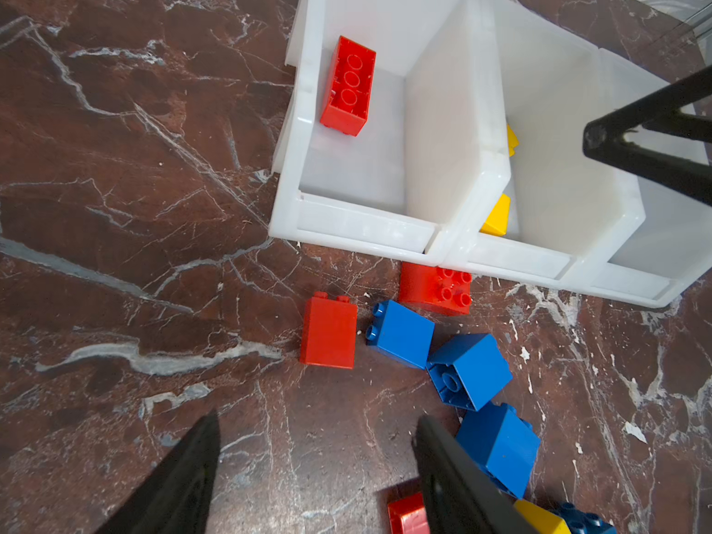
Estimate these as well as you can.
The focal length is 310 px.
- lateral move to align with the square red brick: 0.01 m right
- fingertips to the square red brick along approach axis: 0.09 m
